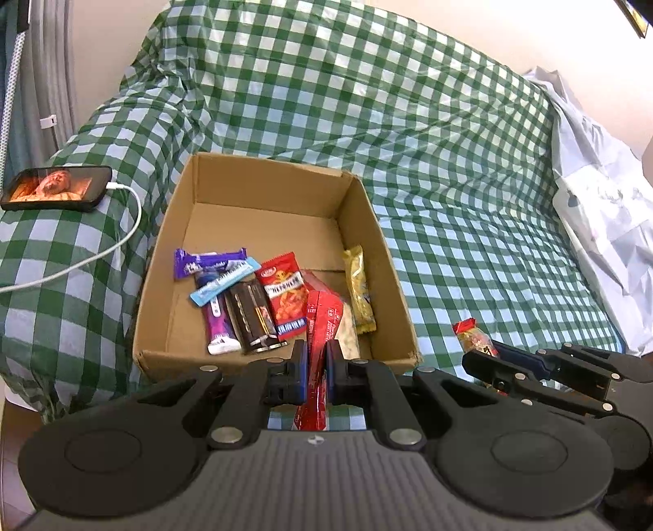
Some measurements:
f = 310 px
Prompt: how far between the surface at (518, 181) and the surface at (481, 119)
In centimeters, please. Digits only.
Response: 27.8

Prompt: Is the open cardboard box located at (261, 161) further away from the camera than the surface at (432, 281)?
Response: No.

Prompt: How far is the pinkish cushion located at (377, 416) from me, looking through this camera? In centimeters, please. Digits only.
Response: Pinkish cushion not found.

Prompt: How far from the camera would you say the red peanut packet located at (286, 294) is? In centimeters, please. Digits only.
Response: 39.4

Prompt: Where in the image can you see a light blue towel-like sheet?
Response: No light blue towel-like sheet visible.

